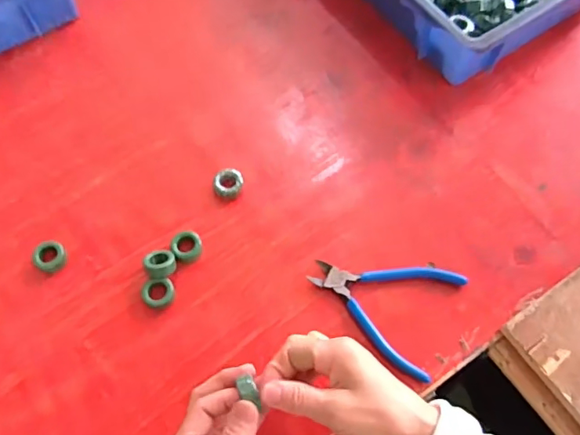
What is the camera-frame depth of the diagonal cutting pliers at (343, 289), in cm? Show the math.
Opposite edges: (317, 261), (428, 384)
True size across the view ~ 16.3 cm
Apparent size = sqrt((428 - 317)**2 + (384 - 261)**2) = 166 px
Focal length ~ 530 px
Depth = focal length * true size / apparent size = 530 * 16.3 / 166 = 52.0 cm
